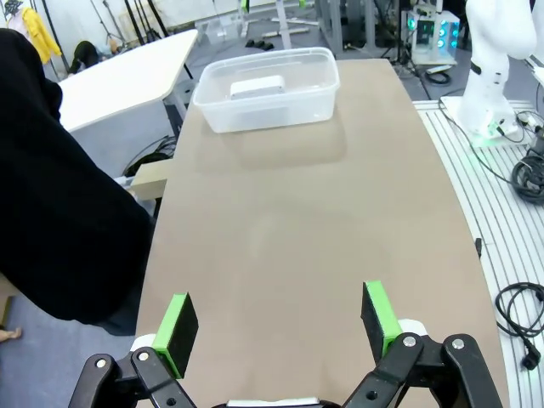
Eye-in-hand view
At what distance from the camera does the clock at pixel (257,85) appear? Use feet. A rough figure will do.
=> 2 ft
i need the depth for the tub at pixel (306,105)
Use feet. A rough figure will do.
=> 2 ft
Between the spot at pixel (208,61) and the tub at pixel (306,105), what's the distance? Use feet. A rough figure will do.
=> 9 ft
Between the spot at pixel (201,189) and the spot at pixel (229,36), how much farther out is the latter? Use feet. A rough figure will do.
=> 9 ft
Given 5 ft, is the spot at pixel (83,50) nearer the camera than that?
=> nope
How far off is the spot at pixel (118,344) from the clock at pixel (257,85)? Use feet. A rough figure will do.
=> 5 ft
